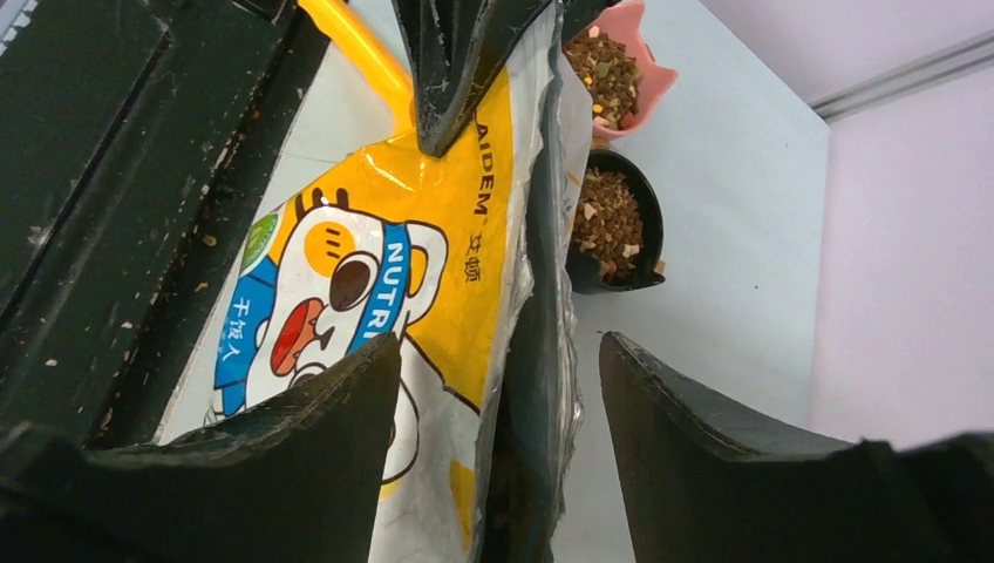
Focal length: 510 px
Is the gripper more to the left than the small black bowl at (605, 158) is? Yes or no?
Yes.
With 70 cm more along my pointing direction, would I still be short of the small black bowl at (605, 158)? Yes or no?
No.
